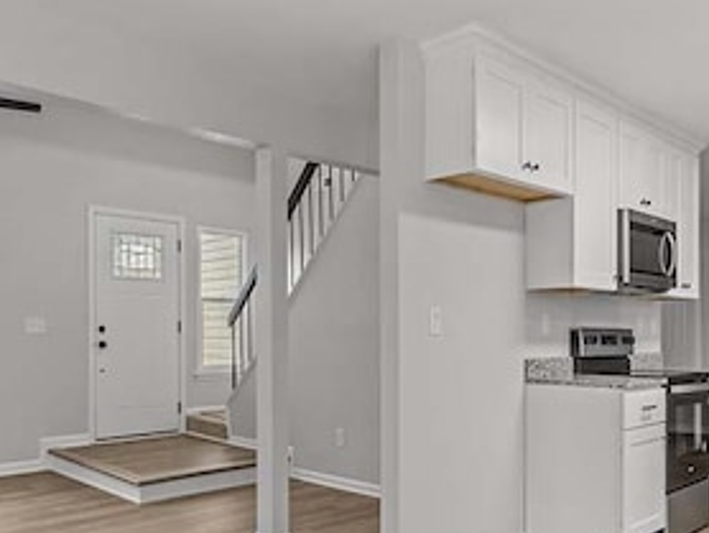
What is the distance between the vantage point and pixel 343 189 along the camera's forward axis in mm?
5811

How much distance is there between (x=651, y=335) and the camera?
5.29m

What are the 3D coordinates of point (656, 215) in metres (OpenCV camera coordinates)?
(1.94, -0.31, 4.70)

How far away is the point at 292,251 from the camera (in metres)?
6.30

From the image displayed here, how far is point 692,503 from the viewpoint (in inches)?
157

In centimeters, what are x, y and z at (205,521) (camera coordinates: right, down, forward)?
(-93, 161, 457)

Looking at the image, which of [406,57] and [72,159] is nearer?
[406,57]

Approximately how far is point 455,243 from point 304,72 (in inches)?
47.1

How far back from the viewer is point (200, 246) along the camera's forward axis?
25.0 ft

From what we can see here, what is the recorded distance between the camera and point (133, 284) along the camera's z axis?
712cm

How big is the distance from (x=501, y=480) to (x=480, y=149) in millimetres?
1678

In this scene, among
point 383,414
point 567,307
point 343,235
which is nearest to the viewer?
point 383,414

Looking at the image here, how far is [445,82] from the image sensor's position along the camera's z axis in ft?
11.5

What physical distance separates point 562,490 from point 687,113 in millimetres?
2438

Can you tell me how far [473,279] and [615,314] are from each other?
5.21 feet

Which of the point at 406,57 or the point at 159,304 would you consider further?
the point at 159,304

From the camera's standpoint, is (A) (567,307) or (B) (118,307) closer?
(A) (567,307)

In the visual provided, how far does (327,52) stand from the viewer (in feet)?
12.1

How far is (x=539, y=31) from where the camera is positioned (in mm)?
3424

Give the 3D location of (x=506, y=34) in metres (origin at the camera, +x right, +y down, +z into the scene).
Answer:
(0.69, -1.02, 3.46)

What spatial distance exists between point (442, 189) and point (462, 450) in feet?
4.14

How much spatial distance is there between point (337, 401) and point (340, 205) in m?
1.47

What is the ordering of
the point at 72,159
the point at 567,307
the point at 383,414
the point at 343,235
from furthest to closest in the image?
the point at 72,159, the point at 343,235, the point at 567,307, the point at 383,414
